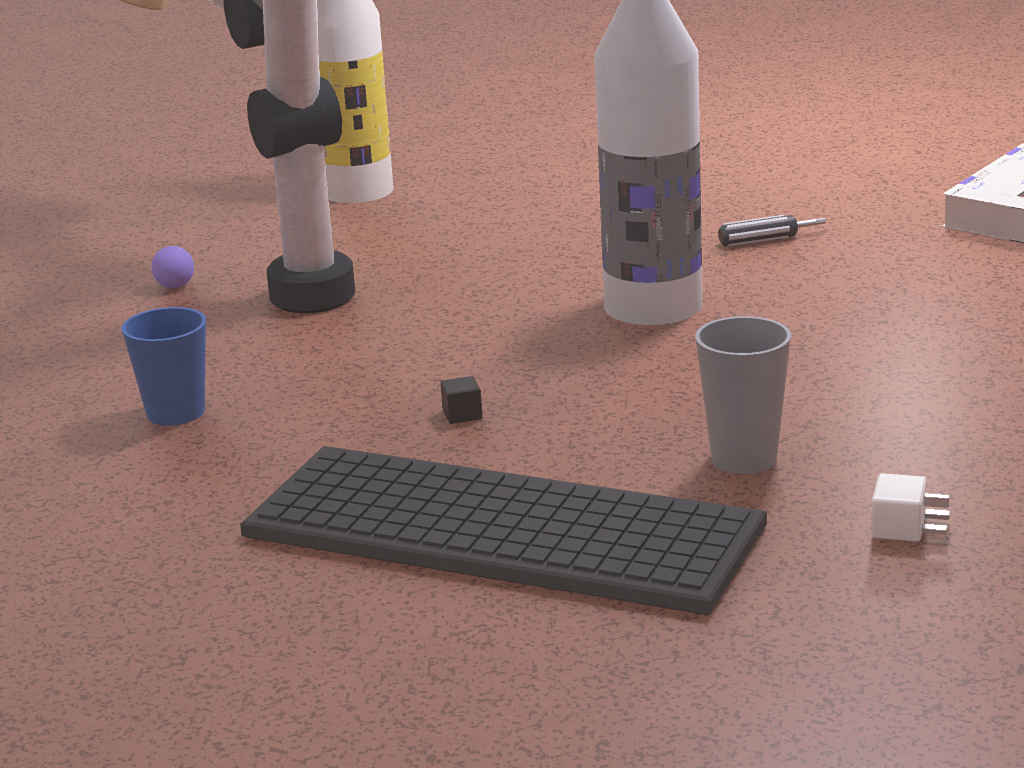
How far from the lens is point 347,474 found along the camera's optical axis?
5.237ft

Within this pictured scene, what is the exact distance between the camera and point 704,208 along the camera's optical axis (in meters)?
2.12

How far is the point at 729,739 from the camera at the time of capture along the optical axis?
1.29m

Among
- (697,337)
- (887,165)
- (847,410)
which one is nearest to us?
(697,337)

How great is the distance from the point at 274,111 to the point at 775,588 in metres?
0.67

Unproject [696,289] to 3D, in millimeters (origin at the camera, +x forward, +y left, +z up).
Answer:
(1868, -162, 83)

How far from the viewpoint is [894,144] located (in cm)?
226.0

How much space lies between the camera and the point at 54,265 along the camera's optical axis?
2070 millimetres

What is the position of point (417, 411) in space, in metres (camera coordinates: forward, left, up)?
(1.727, 0.077, -0.022)

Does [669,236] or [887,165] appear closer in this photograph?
[669,236]

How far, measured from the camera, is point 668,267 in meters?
1.84

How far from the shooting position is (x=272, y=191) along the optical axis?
2.23 m

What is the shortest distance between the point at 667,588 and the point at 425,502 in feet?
0.70

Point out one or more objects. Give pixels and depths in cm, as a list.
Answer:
- cup [168, 362]: 169.7 cm
- ball [172, 267]: 197.4 cm

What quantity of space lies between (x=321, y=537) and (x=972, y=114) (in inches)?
43.97

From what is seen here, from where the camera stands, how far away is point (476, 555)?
1.48 metres

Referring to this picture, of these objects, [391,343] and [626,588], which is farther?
[391,343]

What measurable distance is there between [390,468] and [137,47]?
1332 mm
